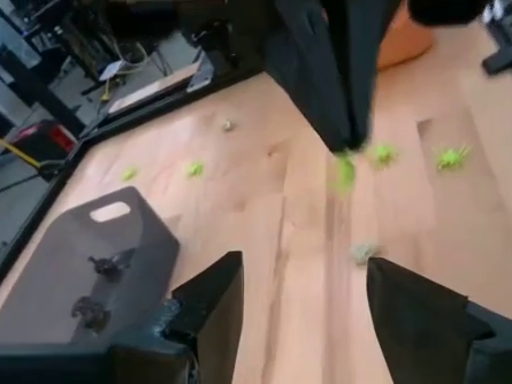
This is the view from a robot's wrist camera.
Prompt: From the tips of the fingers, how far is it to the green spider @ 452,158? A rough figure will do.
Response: 26 cm

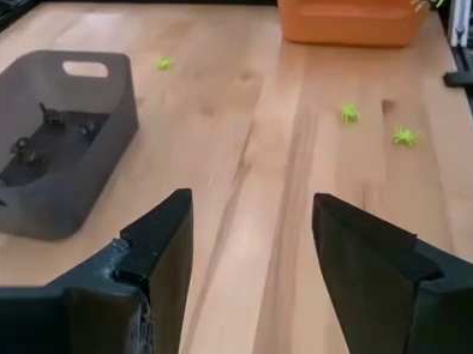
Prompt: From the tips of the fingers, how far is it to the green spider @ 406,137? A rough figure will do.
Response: 34 cm

